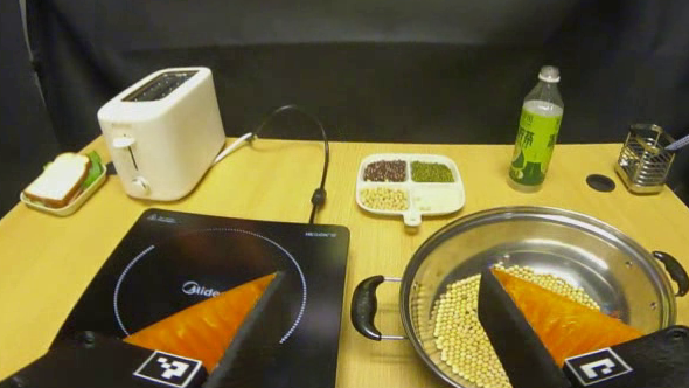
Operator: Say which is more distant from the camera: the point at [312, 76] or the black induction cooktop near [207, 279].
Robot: The point at [312, 76], I'd say.
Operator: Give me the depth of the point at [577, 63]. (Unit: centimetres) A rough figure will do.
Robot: I'd say 62 cm.
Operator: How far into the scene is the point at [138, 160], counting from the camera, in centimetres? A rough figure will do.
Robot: It's roughly 49 cm from the lens.
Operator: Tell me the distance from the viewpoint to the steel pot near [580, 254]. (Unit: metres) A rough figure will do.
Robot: Approximately 0.36 m.
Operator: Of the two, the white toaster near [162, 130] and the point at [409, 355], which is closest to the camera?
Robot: The point at [409, 355] sits closer.
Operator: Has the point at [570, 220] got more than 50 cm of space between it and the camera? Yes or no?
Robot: No
